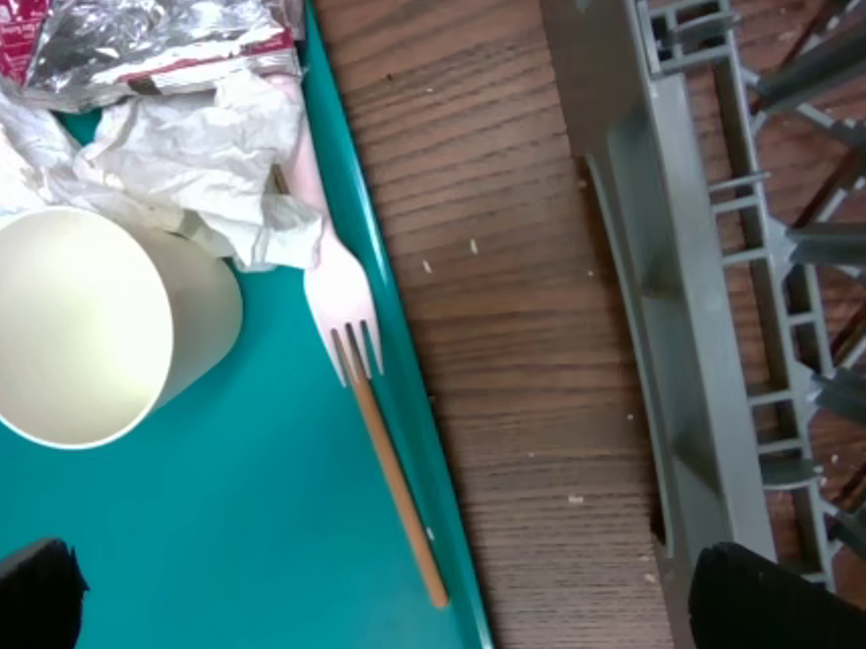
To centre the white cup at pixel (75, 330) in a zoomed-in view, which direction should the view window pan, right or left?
left
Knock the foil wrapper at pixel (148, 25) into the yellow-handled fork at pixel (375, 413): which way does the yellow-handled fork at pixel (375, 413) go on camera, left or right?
right
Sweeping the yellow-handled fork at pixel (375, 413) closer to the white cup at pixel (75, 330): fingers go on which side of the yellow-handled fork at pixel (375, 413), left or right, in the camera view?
right
